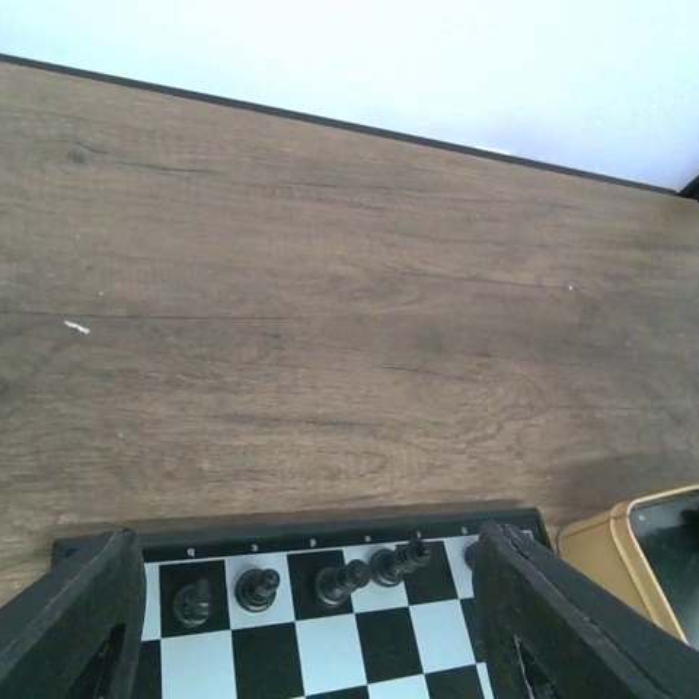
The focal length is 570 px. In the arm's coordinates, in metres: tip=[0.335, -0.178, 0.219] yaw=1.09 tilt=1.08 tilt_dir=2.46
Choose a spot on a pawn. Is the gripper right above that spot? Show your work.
Pawn: at (258, 586)
Going straight down, the gripper lands at: (156, 675)
Offset right in the image ≈ 0.037 m
Offset up in the image ≈ 0.034 m
Image right, in the arm's axes = (cos(yaw), sin(yaw)) = (cos(1.09), sin(1.09)) = (0.462, 0.887)
Image up, in the arm's axes = (-sin(yaw), cos(yaw)) = (-0.887, 0.462)
Move = offset right * image right + offset up * image up = 0.037 * (0.462, 0.887) + 0.034 * (-0.887, 0.462) = (-0.013, 0.049) m
Goal = tip + move = (0.335, -0.178) + (-0.013, 0.049) = (0.322, -0.129) m
Length of the move = sqrt((-0.013)^2 + 0.049^2) = 0.051 m
Lined up (within 0.02 m)? 0.051 >= 0.02, so no
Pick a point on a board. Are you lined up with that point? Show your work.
Board: at (404, 641)
Going straight down, the gripper lands at: (156, 675)
Offset right in the image ≈ 0.120 m
Offset up in the image ≈ 0.019 m
Image right, in the arm's axes = (cos(yaw), sin(yaw)) = (cos(1.09), sin(1.09)) = (0.462, 0.887)
Image up, in the arm's axes = (-sin(yaw), cos(yaw)) = (-0.887, 0.462)
Move = offset right * image right + offset up * image up = 0.120 * (0.462, 0.887) + 0.019 * (-0.887, 0.462) = (0.039, 0.115) m
Goal = tip + move = (0.335, -0.178) + (0.039, 0.115) = (0.374, -0.063) m
Length of the move = sqrt(0.039^2 + 0.115^2) = 0.121 m
Lined up (within 0.02 m)? 0.121 >= 0.02, so no
